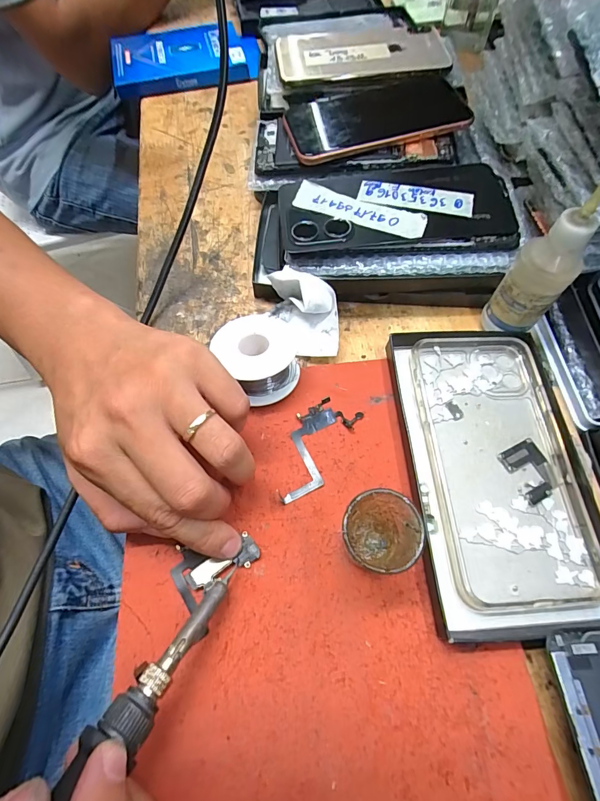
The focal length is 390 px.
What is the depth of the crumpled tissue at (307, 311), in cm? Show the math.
Edge pixels: (302, 272), (302, 357)
Real span ≈ 5.9 cm
Span in pixels = 357 - 272 = 85 px
Distance = focal length × real span / span in pixels = 390 × 5.9 / 85 = 27.1 cm
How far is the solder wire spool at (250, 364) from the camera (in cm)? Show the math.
Edge pixels: (232, 320), (288, 396)
Real span ≈ 6.2 cm
Span in pixels = √((288 - 232)² + (396 - 320)²) = 94 px
Distance = focal length × real span / span in pixels = 390 × 6.2 / 94 = 25.7 cm
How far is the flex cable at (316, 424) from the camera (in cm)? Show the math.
Edge pixels: (339, 411), (283, 505)
Real span ≈ 6.7 cm
Span in pixels = √((339 - 283)² + (505 - 411)²) = 109 px
Distance = focal length × real span / span in pixels = 390 × 6.7 / 109 = 24.0 cm
